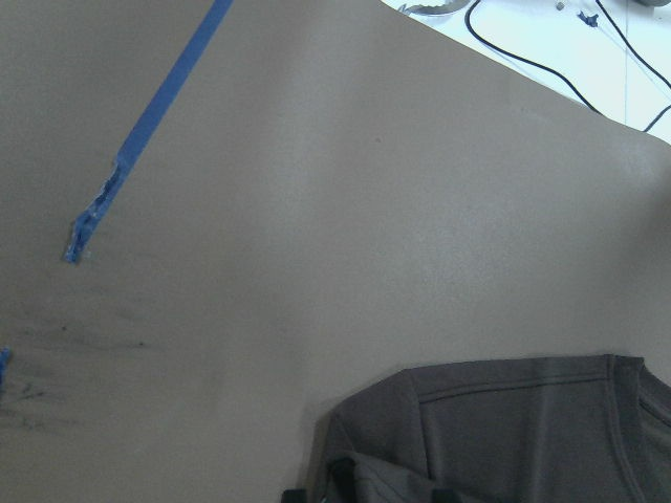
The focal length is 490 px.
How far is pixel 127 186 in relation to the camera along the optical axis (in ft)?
0.802

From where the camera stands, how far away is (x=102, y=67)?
0.867 feet

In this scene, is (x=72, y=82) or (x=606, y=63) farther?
(x=606, y=63)

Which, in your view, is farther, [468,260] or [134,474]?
[468,260]

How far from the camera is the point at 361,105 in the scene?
310mm

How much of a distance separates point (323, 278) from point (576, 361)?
15.8 cm

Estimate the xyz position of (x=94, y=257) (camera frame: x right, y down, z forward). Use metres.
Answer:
(-0.113, 0.001, 0.227)

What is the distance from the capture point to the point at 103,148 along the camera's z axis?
248 mm

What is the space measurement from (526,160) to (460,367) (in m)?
0.159

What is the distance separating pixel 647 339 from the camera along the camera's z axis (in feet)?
1.023

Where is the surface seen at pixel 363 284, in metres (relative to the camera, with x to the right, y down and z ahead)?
(0.015, 0.016, 0.265)

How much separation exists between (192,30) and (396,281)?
0.630 ft

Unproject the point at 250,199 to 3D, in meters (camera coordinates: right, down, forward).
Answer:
(-0.046, -0.029, 0.262)

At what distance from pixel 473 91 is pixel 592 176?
106 mm

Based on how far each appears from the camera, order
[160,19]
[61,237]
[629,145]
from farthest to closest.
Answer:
[629,145] > [160,19] > [61,237]

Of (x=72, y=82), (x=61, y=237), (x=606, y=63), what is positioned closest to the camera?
(x=61, y=237)

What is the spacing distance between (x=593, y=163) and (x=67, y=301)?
34.9cm

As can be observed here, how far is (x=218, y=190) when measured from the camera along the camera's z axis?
0.259 m

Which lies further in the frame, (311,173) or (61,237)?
(311,173)

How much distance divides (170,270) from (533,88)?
295 mm

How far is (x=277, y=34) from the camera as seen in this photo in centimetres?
31.0

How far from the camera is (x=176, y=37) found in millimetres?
286

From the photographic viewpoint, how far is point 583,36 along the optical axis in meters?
0.595
